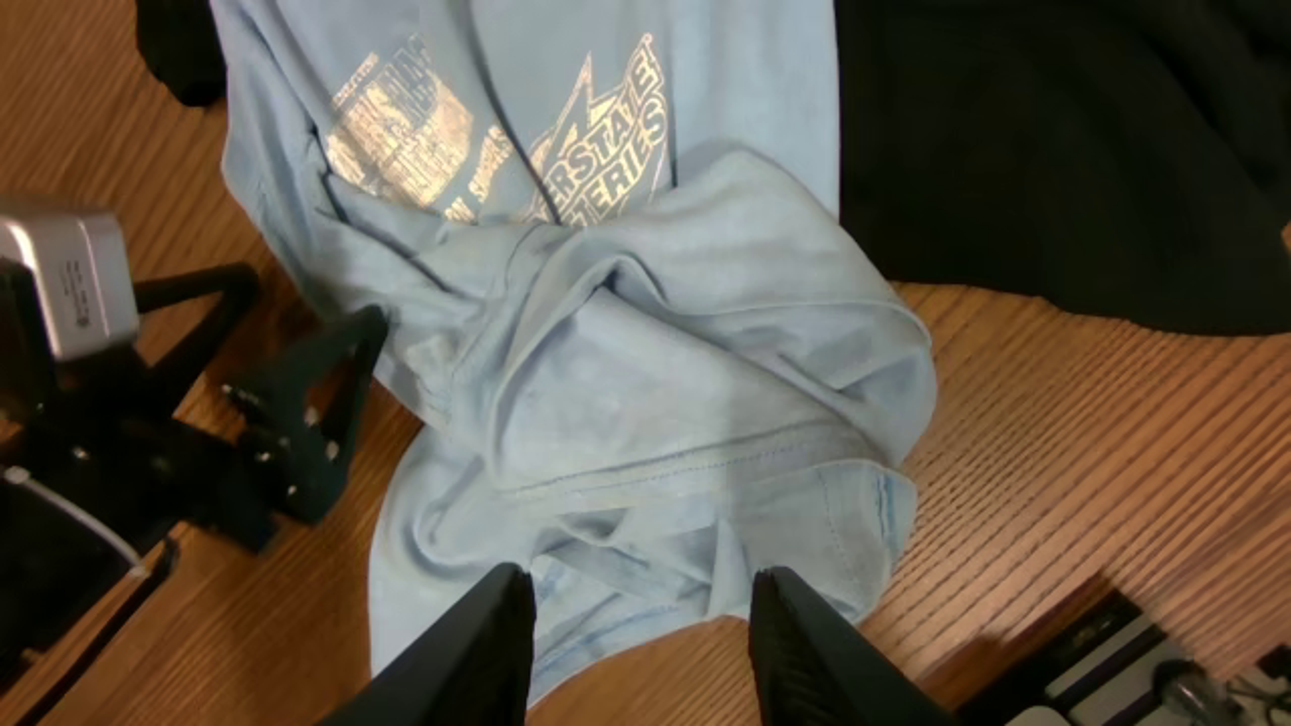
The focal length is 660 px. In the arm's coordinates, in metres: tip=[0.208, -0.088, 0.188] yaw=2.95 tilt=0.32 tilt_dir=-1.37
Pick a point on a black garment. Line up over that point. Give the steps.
Black garment: pixel (1070, 130)
Where the gripper would land: (693, 400)
Error right in the picture ≈ 0.132 m
Error up in the picture ≈ 0.099 m
Picture right, in the arm's axes = (cos(yaw), sin(yaw)) = (cos(2.95), sin(2.95)) = (-0.982, 0.190)
Picture up, in the arm's axes = (-sin(yaw), cos(yaw)) = (-0.190, -0.982)
Move = error right · picture right + error up · picture up = 0.132 · (-0.982, 0.190) + 0.099 · (-0.190, -0.982) = (-0.148, -0.072) m
Target = tip + move = (0.208, -0.088) + (-0.148, -0.072) = (0.060, -0.160) m
Distance to move = √((-0.148)² + (-0.072)²) = 0.165 m
Lined up to begin with (within 0.02 m)? 0.165 ≥ 0.02, so no
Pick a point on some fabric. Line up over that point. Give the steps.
Fabric: pixel (527, 172)
Where the gripper would land: (693, 400)
Error right in the picture ≈ -0.072 m
Error up in the picture ≈ 0.089 m
Picture right, in the arm's axes = (cos(yaw), sin(yaw)) = (cos(2.95), sin(2.95)) = (-0.982, 0.190)
Picture up, in the arm's axes = (-sin(yaw), cos(yaw)) = (-0.190, -0.982)
Move = error right · picture right + error up · picture up = -0.072 · (-0.982, 0.190) + 0.089 · (-0.190, -0.982) = (0.054, -0.101) m
Target = tip + move = (0.208, -0.088) + (0.054, -0.101) = (0.262, -0.189) m
Distance to move = √(0.054² + (-0.101)²) = 0.115 m
Lined up to begin with (within 0.02 m)? 0.115 ≥ 0.02, so no
